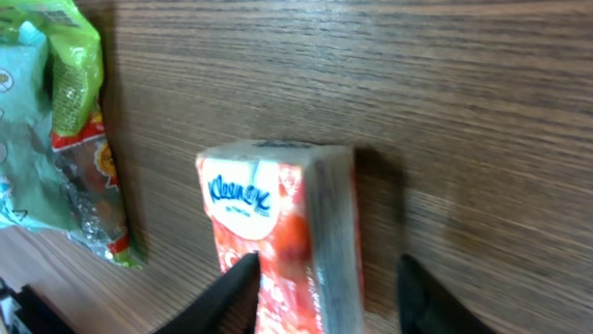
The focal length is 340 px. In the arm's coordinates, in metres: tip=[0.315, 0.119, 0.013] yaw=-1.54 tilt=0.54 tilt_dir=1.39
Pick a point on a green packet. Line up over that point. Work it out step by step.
Green packet: at (39, 3)
Spot straight below the gripper: (327, 269)
Offset right in the picture: about -0.168 m
Offset up in the picture: about 0.077 m
Picture right, in the arm's axes = (cos(yaw), sin(yaw)) = (cos(-1.54), sin(-1.54)) = (0.031, -1.000)
Picture up, in the arm's axes = (-sin(yaw), cos(yaw)) = (1.000, 0.031)
Move = offset right * picture right + offset up * picture up = -0.168 * (0.031, -1.000) + 0.077 * (1.000, 0.031) = (0.072, 0.170) m
New position = tip + move = (0.315, 0.119) + (0.072, 0.170) = (0.387, 0.289) m
Length of the move = sqrt(0.072^2 + 0.170^2) = 0.185 m
Already lined up (within 0.02 m)? 0.185 >= 0.02, so no
